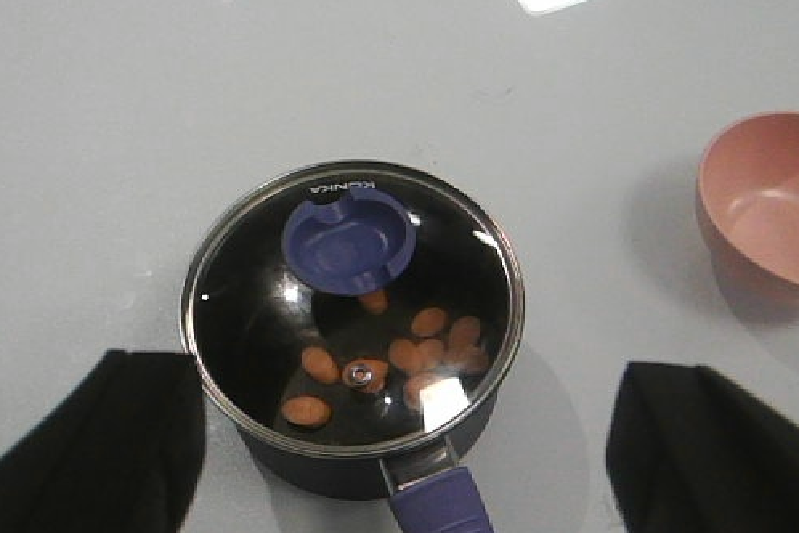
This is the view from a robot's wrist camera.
> Is the lid at (355, 292)'s width bigger than 14 inches? Answer yes or no.
no
> Can you tell how far the lid at (355, 292) is from the camera? Roughly is fine. Tell me briefly.
Maybe 14 inches.
